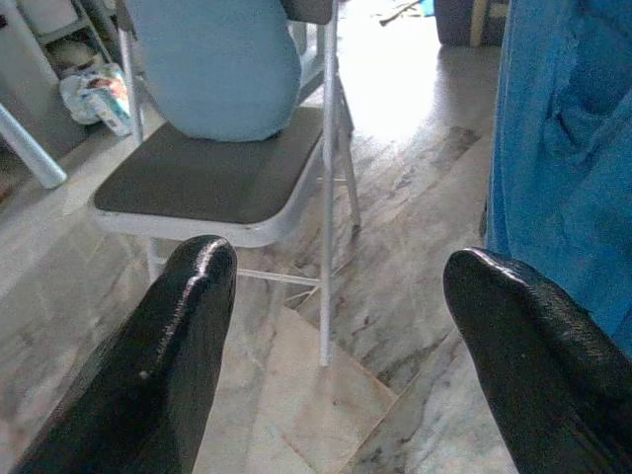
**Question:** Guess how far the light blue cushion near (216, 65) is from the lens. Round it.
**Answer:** The light blue cushion near (216, 65) sits about 65 centimeters away.

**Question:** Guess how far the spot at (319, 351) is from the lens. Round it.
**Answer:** The spot at (319, 351) sits about 87 centimeters away.

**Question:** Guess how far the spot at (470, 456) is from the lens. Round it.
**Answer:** The spot at (470, 456) sits about 71 centimeters away.

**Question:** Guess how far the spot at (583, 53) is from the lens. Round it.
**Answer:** The spot at (583, 53) sits about 40 centimeters away.

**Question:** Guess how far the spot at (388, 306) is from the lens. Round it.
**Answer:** The spot at (388, 306) sits about 91 centimeters away.

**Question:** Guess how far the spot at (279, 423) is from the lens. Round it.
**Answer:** The spot at (279, 423) sits about 78 centimeters away.

